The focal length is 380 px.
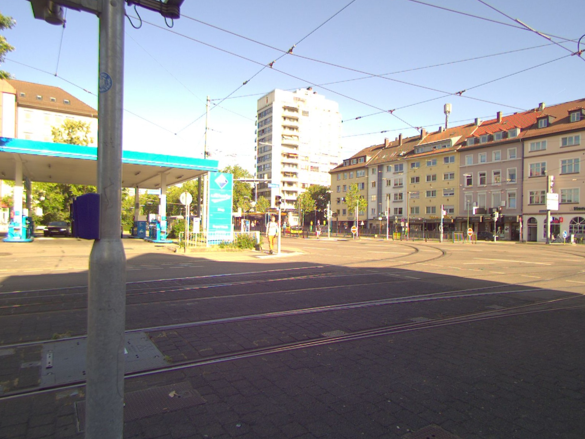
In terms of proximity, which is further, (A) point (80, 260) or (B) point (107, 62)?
(A) point (80, 260)

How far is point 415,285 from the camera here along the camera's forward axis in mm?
8480

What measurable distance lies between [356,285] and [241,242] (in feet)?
38.7

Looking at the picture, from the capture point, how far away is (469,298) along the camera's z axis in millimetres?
7284

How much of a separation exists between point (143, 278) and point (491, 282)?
27.6ft

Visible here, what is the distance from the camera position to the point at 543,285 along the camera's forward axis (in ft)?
29.8

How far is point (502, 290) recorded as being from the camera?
27.3 ft

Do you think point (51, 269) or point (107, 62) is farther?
point (51, 269)

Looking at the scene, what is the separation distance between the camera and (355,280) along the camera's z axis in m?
9.12

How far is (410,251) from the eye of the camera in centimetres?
1956

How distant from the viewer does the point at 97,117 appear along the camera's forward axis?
1544 mm

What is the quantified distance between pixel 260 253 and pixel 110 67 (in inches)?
637

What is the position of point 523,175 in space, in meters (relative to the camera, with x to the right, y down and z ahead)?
(33.37, -6.15, 56.55)

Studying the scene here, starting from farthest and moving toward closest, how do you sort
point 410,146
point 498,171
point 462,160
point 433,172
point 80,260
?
point 410,146, point 433,172, point 462,160, point 498,171, point 80,260

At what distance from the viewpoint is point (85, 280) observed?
321 inches

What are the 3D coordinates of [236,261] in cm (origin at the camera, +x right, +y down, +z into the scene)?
(-205, 147, 1358)

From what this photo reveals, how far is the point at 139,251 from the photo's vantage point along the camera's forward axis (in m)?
16.3

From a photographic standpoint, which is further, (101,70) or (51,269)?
(51,269)

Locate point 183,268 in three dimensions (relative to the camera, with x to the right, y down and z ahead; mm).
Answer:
(-3302, 1422, 11221)

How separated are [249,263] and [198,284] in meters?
4.49

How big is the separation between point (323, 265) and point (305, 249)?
8869mm

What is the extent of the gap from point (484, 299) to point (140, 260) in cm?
1152

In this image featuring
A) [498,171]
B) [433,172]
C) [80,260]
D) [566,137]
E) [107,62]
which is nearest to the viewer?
[107,62]
